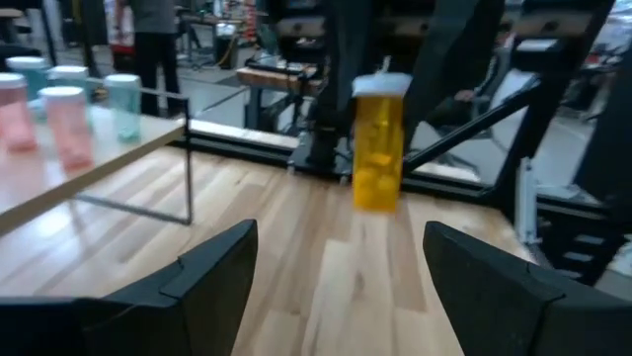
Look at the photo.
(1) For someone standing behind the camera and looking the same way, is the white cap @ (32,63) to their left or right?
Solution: left
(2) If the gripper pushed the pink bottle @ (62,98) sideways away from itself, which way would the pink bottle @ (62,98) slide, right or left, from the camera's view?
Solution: left
